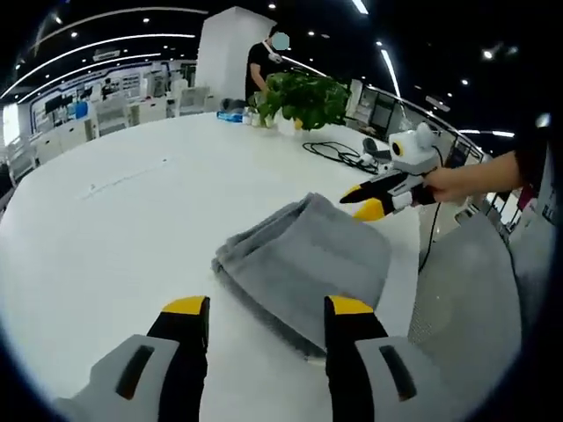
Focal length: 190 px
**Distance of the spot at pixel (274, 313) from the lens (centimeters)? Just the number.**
14.9

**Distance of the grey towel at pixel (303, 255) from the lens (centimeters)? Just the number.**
20.5

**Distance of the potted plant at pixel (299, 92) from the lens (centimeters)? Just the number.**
58.0

